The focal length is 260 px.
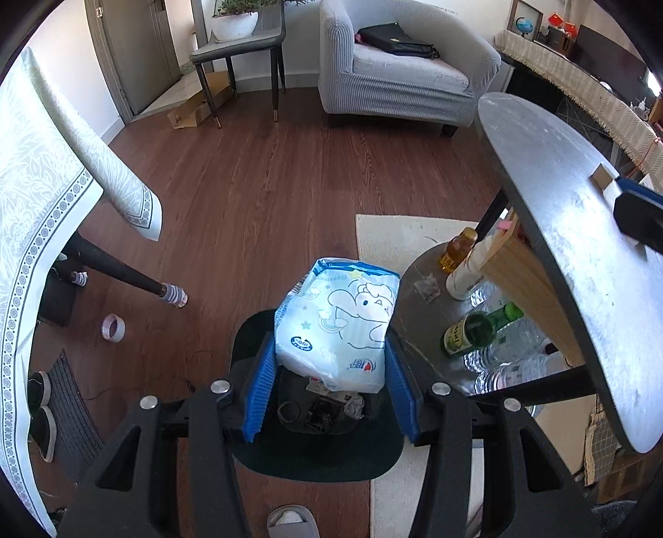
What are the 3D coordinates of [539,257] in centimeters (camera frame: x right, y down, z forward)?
(11.6, -0.9, 10.5)

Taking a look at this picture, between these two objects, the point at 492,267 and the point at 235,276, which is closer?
the point at 492,267

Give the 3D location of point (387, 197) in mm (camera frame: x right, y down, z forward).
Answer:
(194, -255, 809)

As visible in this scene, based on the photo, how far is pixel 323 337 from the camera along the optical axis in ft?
0.394

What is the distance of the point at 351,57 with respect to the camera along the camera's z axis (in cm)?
65.2

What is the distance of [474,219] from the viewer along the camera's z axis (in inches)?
30.83

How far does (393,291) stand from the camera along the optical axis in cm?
13.8

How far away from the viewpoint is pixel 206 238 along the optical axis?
723 mm

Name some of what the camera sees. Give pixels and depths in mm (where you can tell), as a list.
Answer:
- cloth-covered table [46,174]
- cartoon elephant [338,321]: 126 mm
- tape roll [113,328]: 543 mm
- black trash bin [315,443]: 464 mm

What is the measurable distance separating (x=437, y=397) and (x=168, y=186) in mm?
1113

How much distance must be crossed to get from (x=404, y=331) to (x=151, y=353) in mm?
648

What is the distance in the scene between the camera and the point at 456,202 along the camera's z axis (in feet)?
2.678

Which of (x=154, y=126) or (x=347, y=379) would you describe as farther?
(x=154, y=126)

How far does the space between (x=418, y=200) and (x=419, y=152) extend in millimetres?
313

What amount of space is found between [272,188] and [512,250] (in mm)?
760

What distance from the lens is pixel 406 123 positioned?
1061 millimetres

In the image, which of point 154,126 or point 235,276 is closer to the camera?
point 235,276

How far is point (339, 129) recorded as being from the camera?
3.284 feet
